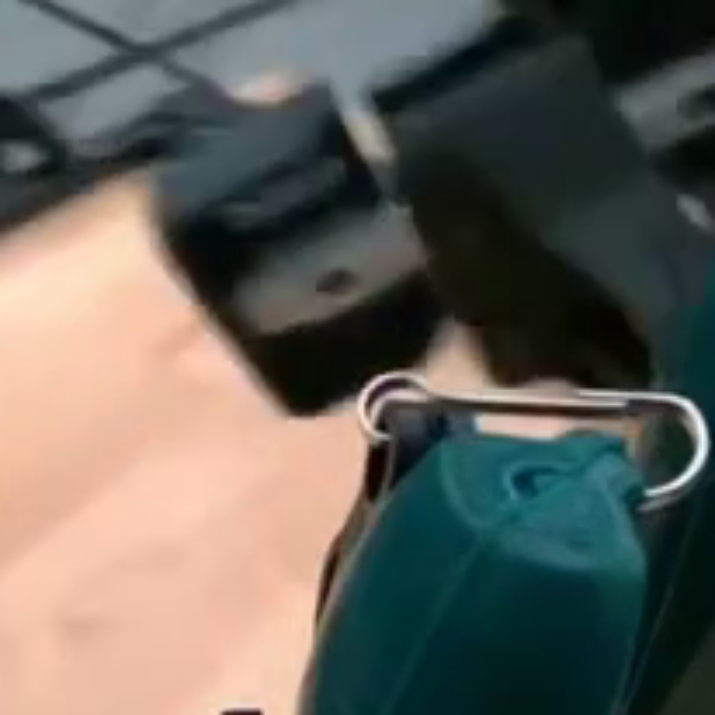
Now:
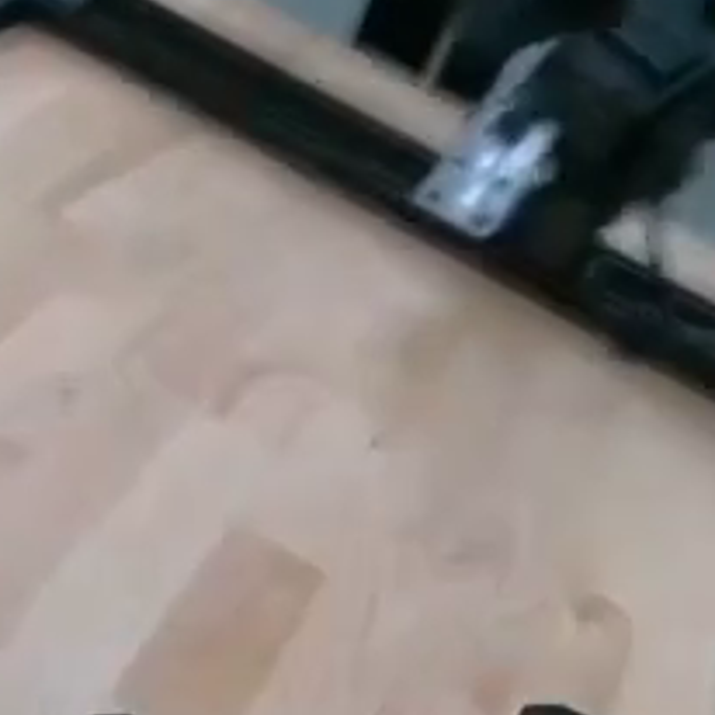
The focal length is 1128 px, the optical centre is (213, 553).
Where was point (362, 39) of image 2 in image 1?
hidden
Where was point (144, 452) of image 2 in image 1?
[240, 629]
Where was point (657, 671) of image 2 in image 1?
out of view
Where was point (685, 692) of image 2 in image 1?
out of view
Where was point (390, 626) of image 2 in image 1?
out of view
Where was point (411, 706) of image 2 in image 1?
out of view
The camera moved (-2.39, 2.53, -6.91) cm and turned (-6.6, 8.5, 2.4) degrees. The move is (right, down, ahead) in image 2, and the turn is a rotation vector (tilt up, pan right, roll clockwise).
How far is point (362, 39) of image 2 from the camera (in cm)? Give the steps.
In image 1: hidden, so can't triangulate
Depth by eye ≈ 99.3 cm
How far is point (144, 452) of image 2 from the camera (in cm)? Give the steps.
In image 1: (240, 629)
Lens distortion: small
With the camera's turn undone = (240, 629) rotated by (6.6, -8.5, -2.4) degrees = (72, 501)
Shift in x = 72 - 144 = -72 px
Pixels from centre = 72 - 213 = -141 px
Depth = (focal length * move right - pixels from centre * move ahead) / shift = (1128 * (-2.39) - (-141) * (-6.91)) / (-72) = (-2695.92 - 974.31) / (-72) = -3670.23 / (-72) = 51.0 cm
